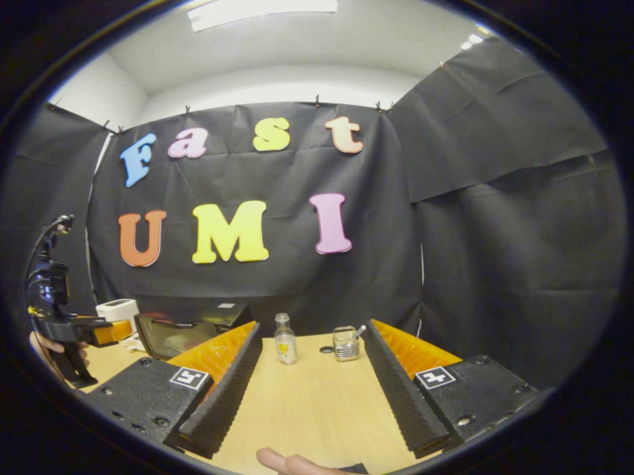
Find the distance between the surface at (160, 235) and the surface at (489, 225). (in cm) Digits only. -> 153.1
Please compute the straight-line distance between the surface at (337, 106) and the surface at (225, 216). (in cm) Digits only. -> 116.4
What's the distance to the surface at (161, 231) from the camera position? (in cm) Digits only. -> 87.1
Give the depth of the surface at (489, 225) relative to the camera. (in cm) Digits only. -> 67.1
